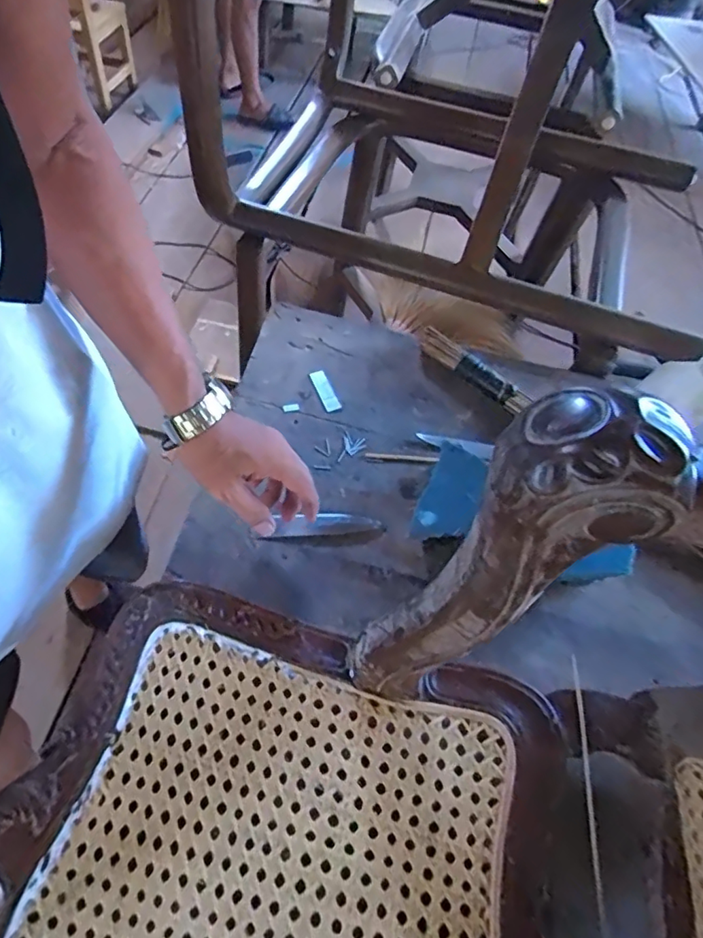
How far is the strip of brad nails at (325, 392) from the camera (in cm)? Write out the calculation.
Opposite edges: (315, 371), (335, 413)
True size ≈ 5.8 cm
Size in pixels = √((335 − 315)² + (413 − 371)²) = 47 px
Focal length ≈ 530 px
Distance = focal length × true size / size in pixels = 530 × 5.8 / 47 = 65.4 cm
